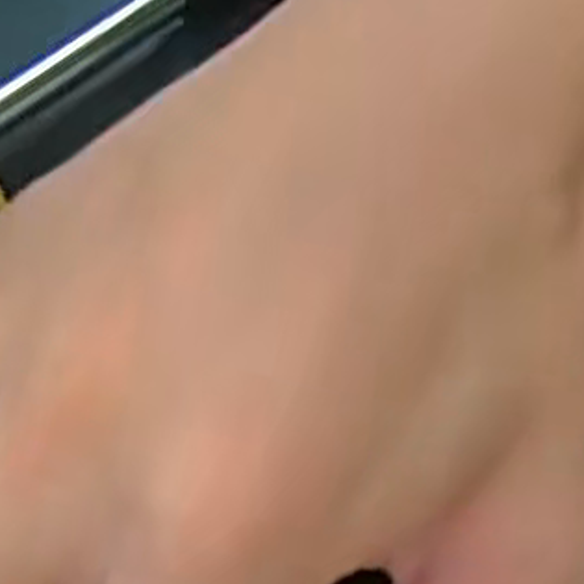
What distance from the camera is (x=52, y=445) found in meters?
0.179

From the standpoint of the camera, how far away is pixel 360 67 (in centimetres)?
19.2

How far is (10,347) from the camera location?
0.193m

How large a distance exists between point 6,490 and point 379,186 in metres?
0.063

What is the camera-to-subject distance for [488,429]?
0.597 ft

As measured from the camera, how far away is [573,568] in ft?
0.623

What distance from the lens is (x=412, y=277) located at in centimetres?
17.6

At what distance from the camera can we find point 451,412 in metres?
0.179

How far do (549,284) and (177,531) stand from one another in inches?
2.42

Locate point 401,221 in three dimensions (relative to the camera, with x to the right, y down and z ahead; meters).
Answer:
(0.015, -0.009, 0.179)

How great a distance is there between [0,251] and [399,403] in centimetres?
7.2

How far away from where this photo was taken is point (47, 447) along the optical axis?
0.179m

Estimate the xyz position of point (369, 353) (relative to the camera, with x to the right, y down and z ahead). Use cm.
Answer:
(1.0, 0.8, 17.3)

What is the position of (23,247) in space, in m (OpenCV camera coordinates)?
(-0.041, -0.007, 0.207)

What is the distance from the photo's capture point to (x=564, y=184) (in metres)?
0.193
